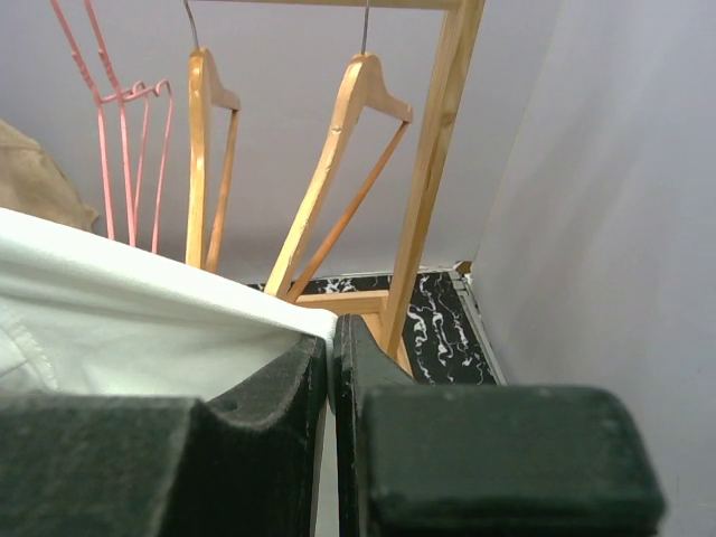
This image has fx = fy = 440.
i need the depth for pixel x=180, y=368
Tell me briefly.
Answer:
Depth: 15.4 centimetres.
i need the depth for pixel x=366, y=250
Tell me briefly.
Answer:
Depth: 89.6 centimetres.
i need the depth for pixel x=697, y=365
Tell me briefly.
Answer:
Depth: 40.8 centimetres.
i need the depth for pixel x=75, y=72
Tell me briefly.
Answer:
Depth: 60.0 centimetres.
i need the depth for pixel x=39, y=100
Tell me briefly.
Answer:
Depth: 61.5 centimetres.
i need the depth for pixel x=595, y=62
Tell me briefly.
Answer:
Depth: 53.7 centimetres.
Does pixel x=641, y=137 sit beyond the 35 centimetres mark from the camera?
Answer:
yes
